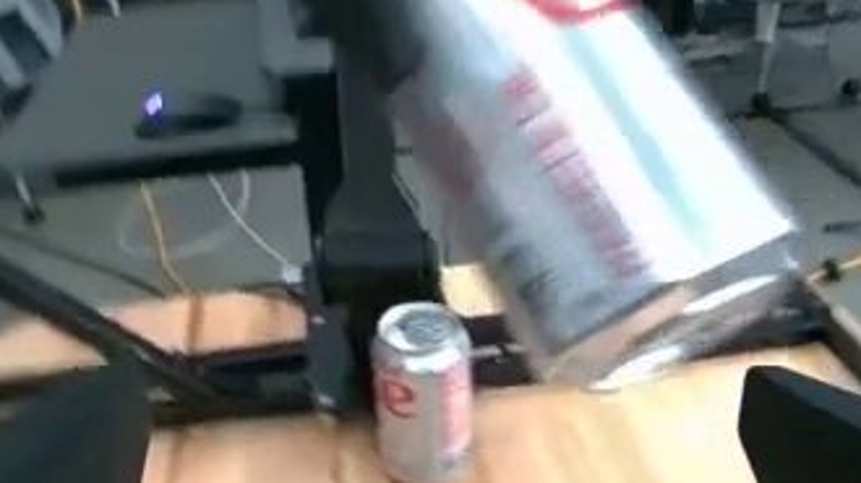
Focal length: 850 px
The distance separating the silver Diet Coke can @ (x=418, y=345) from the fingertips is forty-four centimetres.
